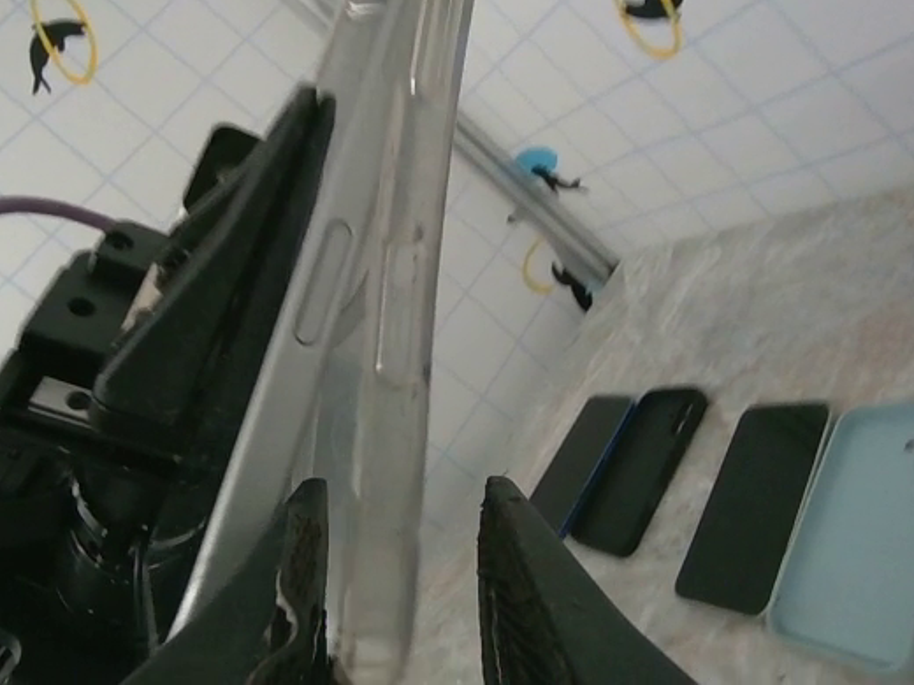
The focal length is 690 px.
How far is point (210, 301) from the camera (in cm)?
14.9
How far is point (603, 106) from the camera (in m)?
0.698
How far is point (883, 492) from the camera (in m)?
0.368
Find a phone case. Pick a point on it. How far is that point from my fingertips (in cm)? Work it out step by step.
Where the fingertips would meet: at (408, 515), depth ≈ 9.5 cm
Phone case: at (623, 501), depth ≈ 52.9 cm
Forward = object depth - fingertip depth = 52.9 - 9.5 = 43.4 cm
Right of the fingertips ≈ 17.5 cm
Down from the fingertips ≈ 14.9 cm
Distance = √(forward² + right² + down²) = √(43.4² + 17.5² + 14.9²) = 49.1 cm
